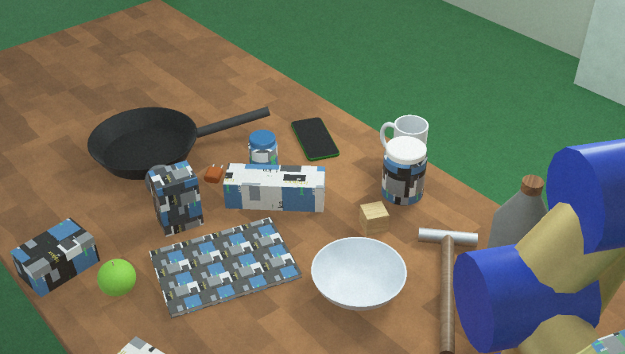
Input: Report the depth value at the hammer at (x=447, y=282). Answer in m.
Output: Around 1.2 m.
Input: Camera-to-charger at (x=213, y=174) range in m?
Output: About 1.5 m from the camera.
Input: How much more remote from the camera is the pan at (x=152, y=138) than the spot at (x=116, y=252) in m?
Output: Around 0.3 m, I think.
Input: Check whether the jar at (x=404, y=170) lies at a greater depth than the spot at (x=119, y=121).
Output: No
